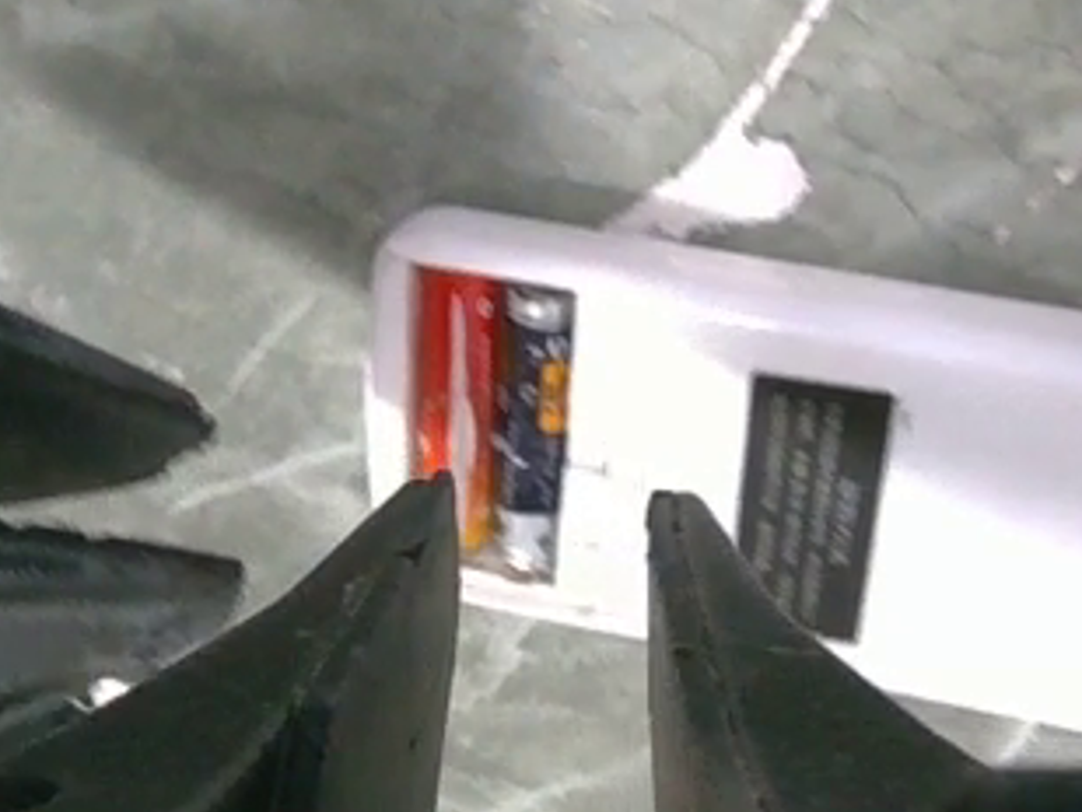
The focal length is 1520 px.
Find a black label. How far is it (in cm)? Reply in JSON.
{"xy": [821, 421], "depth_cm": 18.1}
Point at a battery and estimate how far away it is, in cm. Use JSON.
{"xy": [541, 313], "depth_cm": 18.9}
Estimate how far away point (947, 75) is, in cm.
17.8
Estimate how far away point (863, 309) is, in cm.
17.7
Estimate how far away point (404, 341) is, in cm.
19.5
